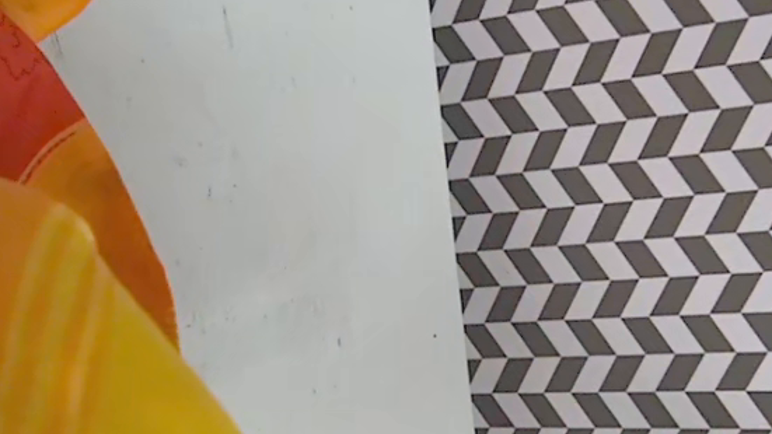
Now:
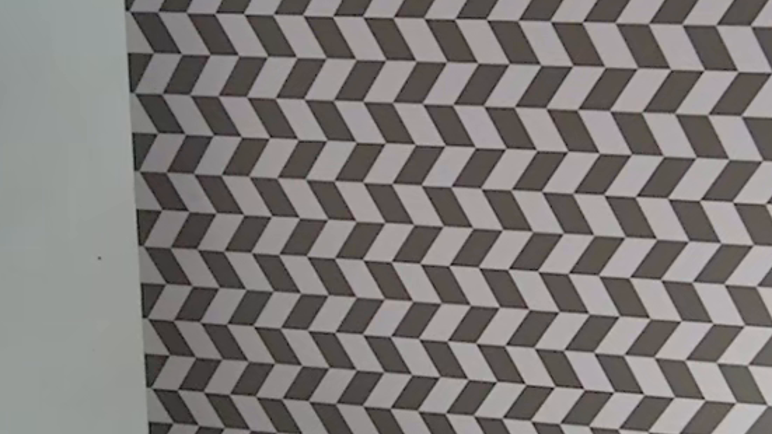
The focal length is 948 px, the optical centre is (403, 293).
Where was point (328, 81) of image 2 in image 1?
[631, 142]
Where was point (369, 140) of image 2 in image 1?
[677, 195]
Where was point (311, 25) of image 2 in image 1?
[610, 91]
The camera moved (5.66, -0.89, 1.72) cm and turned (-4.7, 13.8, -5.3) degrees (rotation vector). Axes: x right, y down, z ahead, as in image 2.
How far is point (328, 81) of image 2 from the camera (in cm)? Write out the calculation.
In image 1: (631, 142)
Lens distortion: small, but non-square pixels can throw off triangulation
Estimated depth ~ 60.0 cm
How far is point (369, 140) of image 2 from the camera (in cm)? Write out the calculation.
In image 1: (677, 195)
Lens distortion: small, but non-square pixels can throw off triangulation
Estimated depth ~ 60.6 cm
